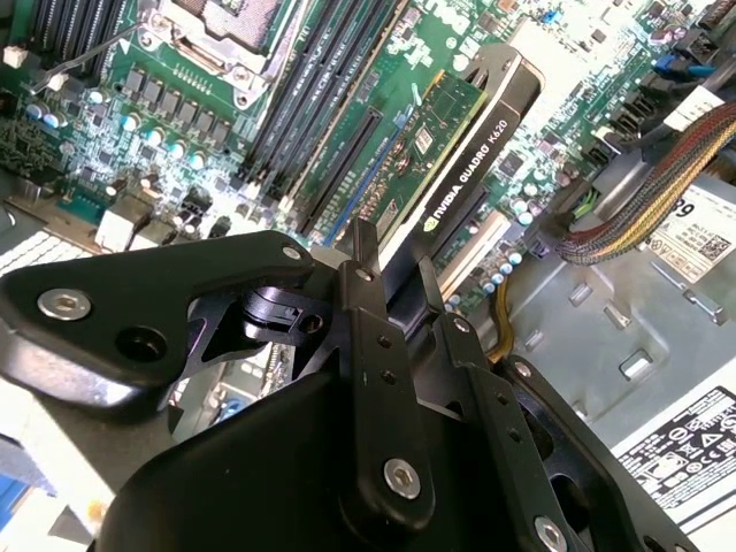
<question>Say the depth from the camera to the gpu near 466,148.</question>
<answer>About 5.4 inches</answer>
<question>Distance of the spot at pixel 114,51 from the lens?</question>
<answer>About 9.6 inches</answer>
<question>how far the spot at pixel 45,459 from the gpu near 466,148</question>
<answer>About 4.9 inches</answer>
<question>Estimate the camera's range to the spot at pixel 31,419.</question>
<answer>About 2.4 inches</answer>
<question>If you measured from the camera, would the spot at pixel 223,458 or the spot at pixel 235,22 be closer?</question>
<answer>The spot at pixel 223,458</answer>
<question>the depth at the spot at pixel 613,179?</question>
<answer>About 10.3 inches</answer>
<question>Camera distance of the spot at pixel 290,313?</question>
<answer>About 4.3 inches</answer>
